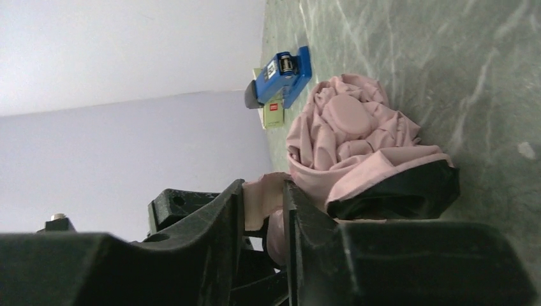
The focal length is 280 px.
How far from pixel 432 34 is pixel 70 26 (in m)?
0.566

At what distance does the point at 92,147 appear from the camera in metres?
0.728

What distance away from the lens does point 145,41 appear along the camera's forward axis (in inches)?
21.06

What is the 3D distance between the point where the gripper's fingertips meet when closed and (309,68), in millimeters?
164

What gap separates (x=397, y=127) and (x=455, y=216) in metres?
0.042

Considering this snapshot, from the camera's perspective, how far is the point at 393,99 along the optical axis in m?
0.141

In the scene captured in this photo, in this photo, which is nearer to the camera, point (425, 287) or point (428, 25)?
point (425, 287)

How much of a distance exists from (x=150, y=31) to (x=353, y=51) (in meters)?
0.465

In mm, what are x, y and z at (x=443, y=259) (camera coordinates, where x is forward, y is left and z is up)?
(31, -19, -12)

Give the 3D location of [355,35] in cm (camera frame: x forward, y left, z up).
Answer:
(17.3, -5.0, 7.3)

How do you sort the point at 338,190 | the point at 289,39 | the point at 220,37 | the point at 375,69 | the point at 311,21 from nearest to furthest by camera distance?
the point at 338,190 → the point at 375,69 → the point at 311,21 → the point at 289,39 → the point at 220,37

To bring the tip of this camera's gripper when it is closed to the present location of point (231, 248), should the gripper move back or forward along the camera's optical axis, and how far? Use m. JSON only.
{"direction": "back", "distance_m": 0.046}

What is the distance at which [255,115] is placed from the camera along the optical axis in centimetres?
81.1

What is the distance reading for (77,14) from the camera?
44.2 centimetres

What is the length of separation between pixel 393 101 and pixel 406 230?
0.399 ft

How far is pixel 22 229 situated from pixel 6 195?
96 mm

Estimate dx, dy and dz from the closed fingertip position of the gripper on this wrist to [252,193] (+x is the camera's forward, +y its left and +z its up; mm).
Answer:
(-8, 6, -3)

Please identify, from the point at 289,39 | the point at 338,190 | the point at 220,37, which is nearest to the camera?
the point at 338,190

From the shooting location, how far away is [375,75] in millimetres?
156

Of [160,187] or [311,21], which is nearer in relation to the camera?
[311,21]

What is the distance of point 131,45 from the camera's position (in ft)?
1.767

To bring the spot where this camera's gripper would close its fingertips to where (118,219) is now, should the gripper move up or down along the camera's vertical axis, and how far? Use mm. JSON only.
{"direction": "down", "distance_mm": 152}

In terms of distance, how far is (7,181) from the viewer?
26.83 inches

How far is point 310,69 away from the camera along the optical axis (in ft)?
0.896

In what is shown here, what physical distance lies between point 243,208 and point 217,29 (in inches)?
19.41

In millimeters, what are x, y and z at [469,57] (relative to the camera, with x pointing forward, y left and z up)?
(93, -66, 32)

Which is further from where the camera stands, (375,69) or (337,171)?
(375,69)
